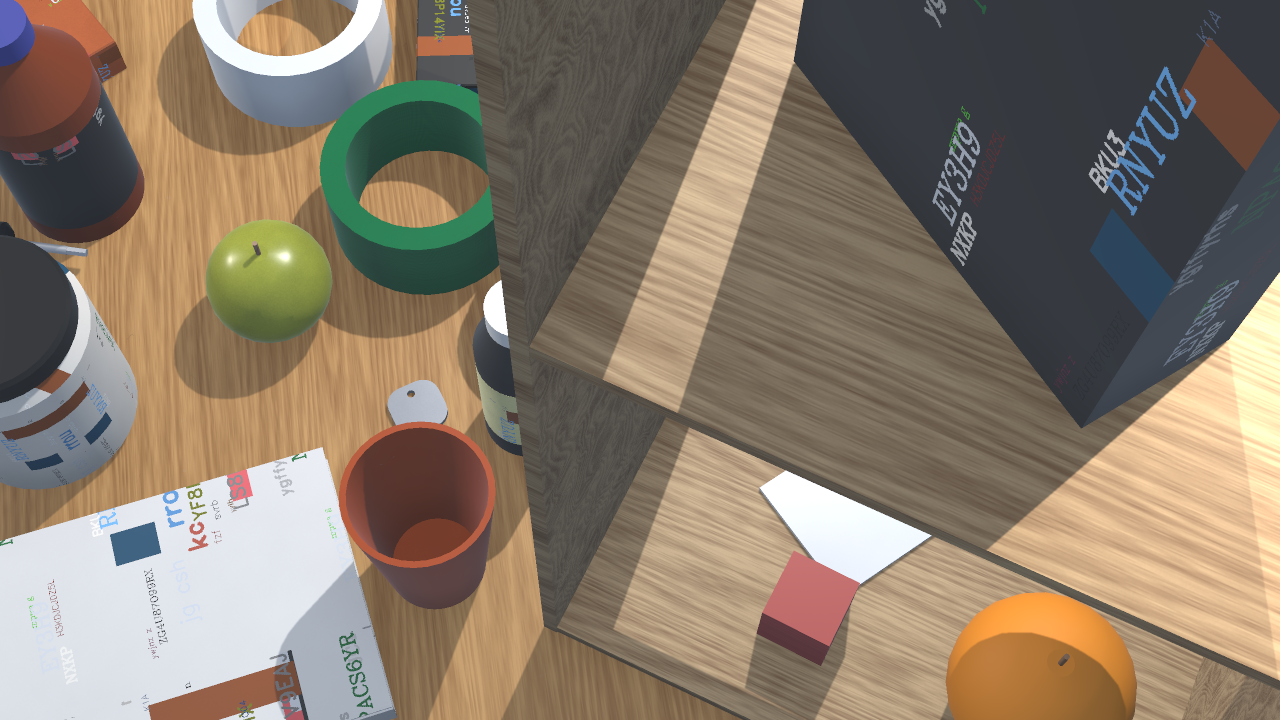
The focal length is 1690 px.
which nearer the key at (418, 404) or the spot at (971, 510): spot at (971, 510)
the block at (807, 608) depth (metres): 0.771
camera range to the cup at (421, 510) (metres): 0.816
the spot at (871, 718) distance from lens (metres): 0.784
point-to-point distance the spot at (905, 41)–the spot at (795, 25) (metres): 0.091
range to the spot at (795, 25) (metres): 0.580
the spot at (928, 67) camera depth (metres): 0.490
